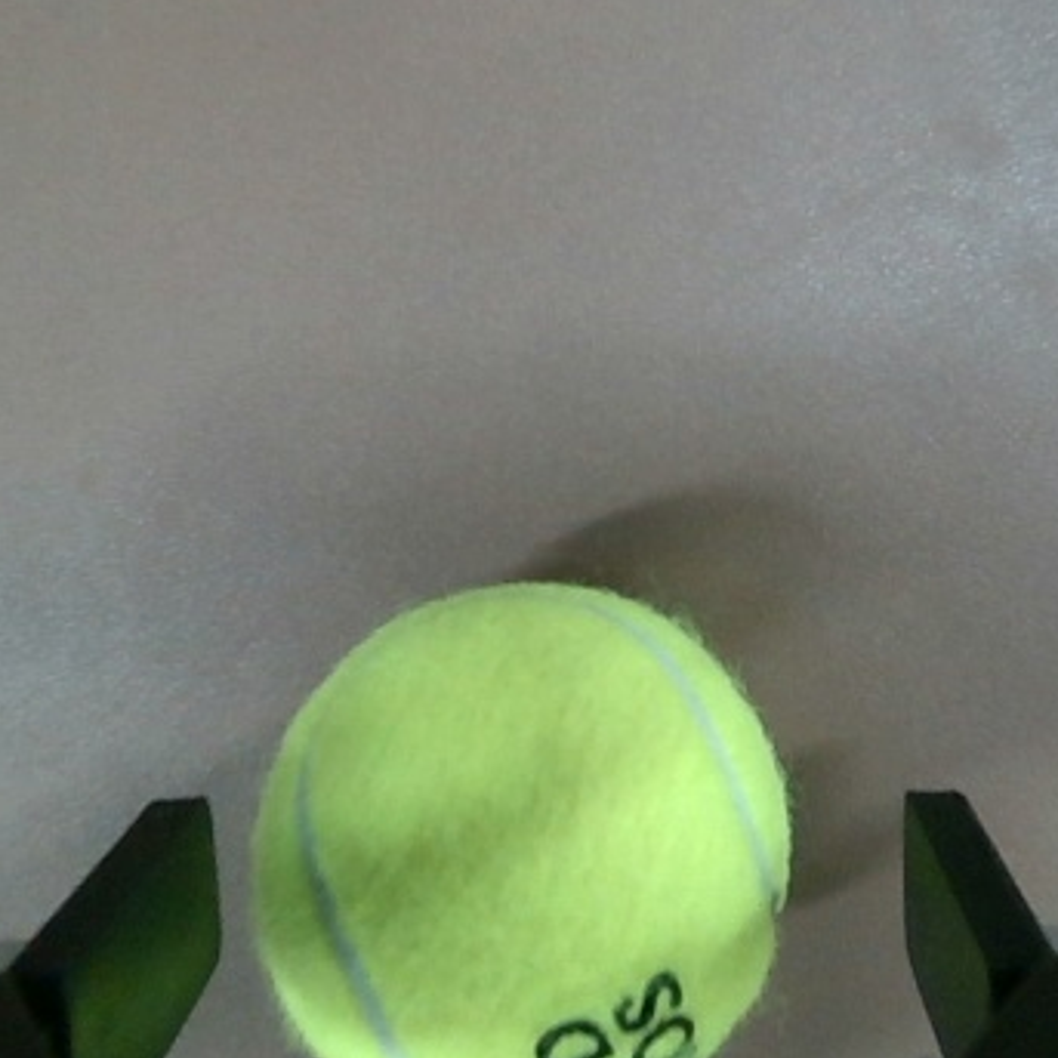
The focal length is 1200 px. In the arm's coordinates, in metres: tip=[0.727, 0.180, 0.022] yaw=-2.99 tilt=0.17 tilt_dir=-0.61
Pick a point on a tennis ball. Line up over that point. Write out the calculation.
Tennis ball: at (525, 818)
Going straight down, the gripper lands at: (560, 818)
Offset right in the image ≈ 0.002 m
Offset up in the image ≈ 0.013 m
Image right, in the arm's axes = (cos(yaw), sin(yaw)) = (cos(-2.99), sin(-2.99)) = (-0.989, -0.151)
Image up, in the arm's axes = (-sin(yaw), cos(yaw)) = (0.151, -0.989)
Move = offset right × image right + offset up × image up = 0.002 × (-0.989, -0.151) + 0.013 × (0.151, -0.989) = (0.000, -0.013) m
Target = tip + move = (0.727, 0.180) + (0.000, -0.013) = (0.727, 0.167) m
Distance to move = √(0.000² + (-0.013)²) = 0.013 m
Lined up to begin with (within 0.02 m)? 0.013 < 0.02, so yes
